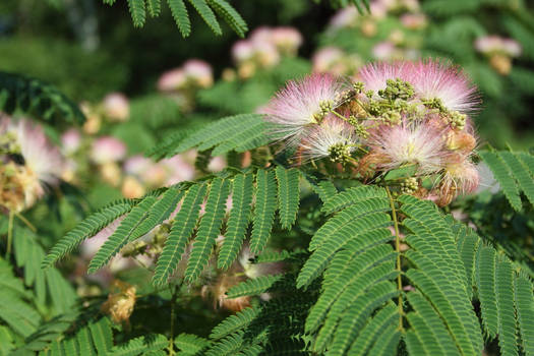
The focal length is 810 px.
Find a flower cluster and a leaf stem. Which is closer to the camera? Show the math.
Flower cluster: at (386, 125), depth ≈ 57.6 cm
Leaf stem: at (398, 258), depth ≈ 52.0 cm
Comparison: 52.0 < 57.6
Answer: leaf stem
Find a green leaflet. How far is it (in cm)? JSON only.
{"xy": [179, 234], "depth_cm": 55.9}
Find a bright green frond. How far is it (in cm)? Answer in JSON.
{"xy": [208, 228], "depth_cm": 55.9}
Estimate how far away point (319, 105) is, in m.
0.60
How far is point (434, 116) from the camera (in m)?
0.60
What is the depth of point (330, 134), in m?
0.59
